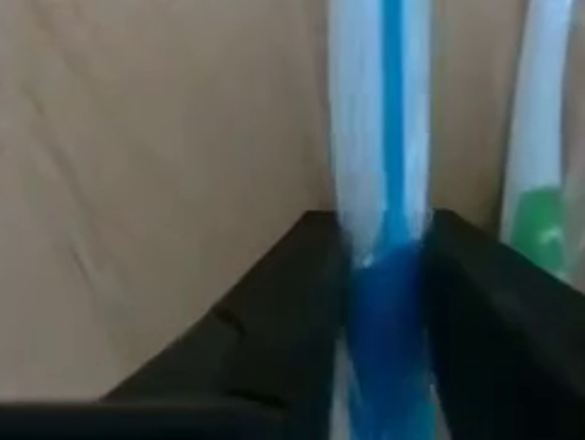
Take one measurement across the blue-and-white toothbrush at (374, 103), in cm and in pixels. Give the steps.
Actual span ≈ 1.1 cm
Edge pixels: (332, 103), (426, 103)
Apparent span = 426 - 332 = 94 px
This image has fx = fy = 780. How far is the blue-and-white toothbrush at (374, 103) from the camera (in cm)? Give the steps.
Depth = focal length * actual span / apparent span = 780 * 1.1 / 94 = 9.1 cm
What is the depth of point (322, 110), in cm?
9.7
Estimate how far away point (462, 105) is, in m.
0.093
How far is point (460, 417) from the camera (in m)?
0.087
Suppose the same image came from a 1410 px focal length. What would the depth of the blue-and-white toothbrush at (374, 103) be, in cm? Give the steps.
Depth = focal length * actual span / apparent span = 1410 * 1.1 / 94 = 16.5 cm
